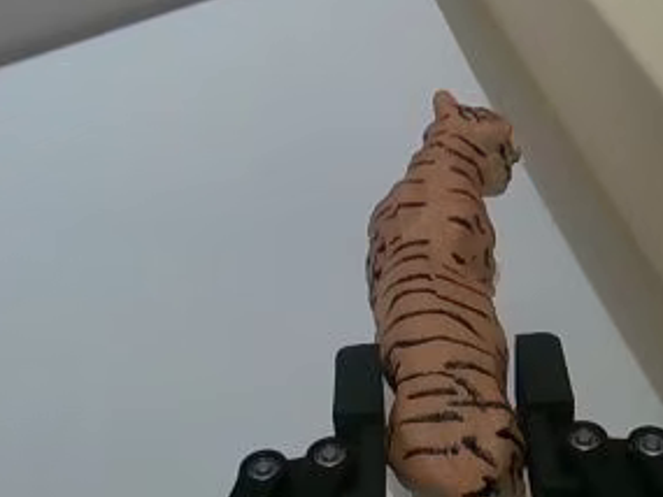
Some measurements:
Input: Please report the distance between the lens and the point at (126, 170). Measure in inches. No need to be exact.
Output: about 11 in
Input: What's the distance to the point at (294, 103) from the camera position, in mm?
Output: about 295 mm
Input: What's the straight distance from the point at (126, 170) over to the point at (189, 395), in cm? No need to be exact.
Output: about 8 cm
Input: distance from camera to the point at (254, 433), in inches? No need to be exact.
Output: about 9 in
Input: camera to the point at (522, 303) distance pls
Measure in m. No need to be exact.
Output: about 0.24 m
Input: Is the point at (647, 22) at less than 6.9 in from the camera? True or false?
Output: false
